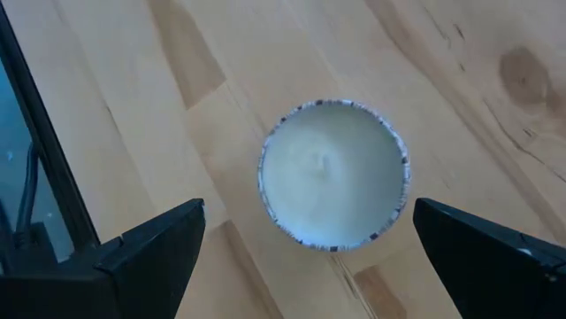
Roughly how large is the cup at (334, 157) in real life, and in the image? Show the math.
True size ≈ 6.0 cm
Opposite edges: (334, 100), (334, 251)
Size in pixels = 251 - 100 = 151 px
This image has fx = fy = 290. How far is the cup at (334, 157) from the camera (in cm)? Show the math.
Distance = focal length · true size / size in pixels = 290 · 6.0 / 151 = 11.5 cm
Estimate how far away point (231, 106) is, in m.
0.167
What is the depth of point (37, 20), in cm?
22.3
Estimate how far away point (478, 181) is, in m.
0.128
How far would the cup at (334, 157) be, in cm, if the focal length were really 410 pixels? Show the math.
Distance = focal length · true size / size in pixels = 410 · 6.0 / 151 = 16.3 cm
